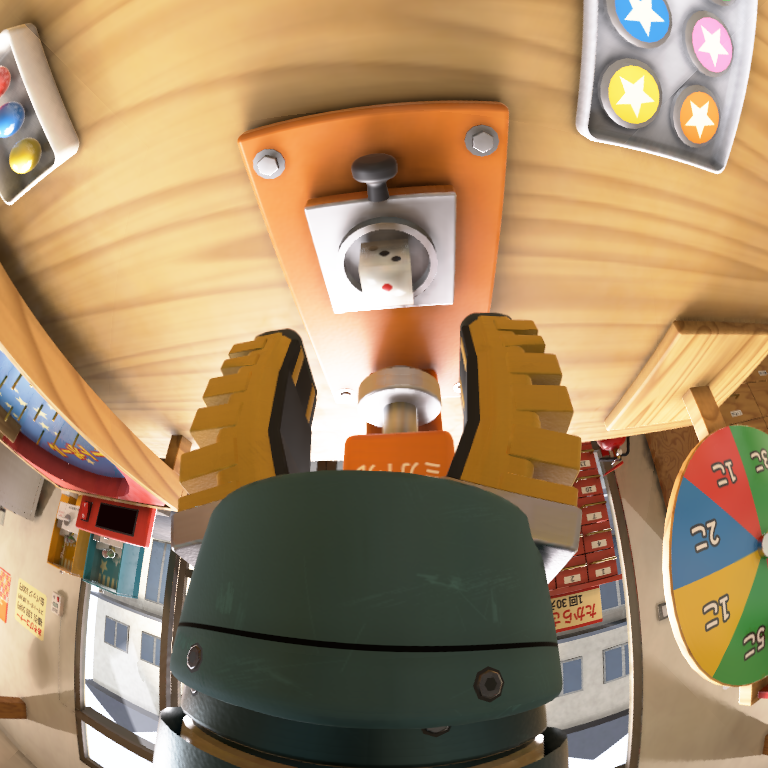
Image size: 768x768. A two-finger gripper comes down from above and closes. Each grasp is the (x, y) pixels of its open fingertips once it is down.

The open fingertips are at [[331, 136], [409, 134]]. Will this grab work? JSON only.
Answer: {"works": false, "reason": "slips"}

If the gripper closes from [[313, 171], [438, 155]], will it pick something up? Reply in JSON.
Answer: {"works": true}

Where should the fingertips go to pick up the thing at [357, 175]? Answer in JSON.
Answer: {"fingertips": [[337, 166], [412, 158]]}

